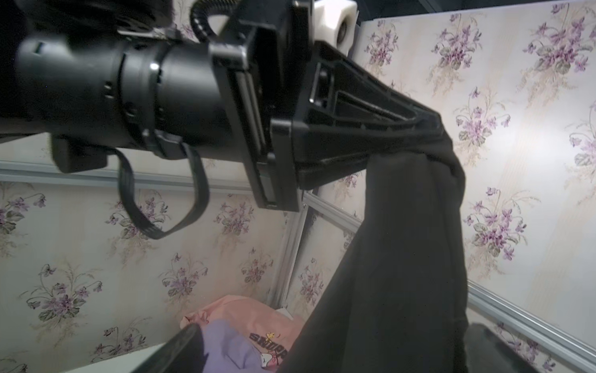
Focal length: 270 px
**Question:** Find the depth of the lilac garment. Use mm. Tell me briefly. (Use 'unknown' if it's out of view.)
**Answer:** The lilac garment sits about 612 millimeters away.

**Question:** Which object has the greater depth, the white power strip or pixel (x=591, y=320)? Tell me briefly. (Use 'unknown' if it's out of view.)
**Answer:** unknown

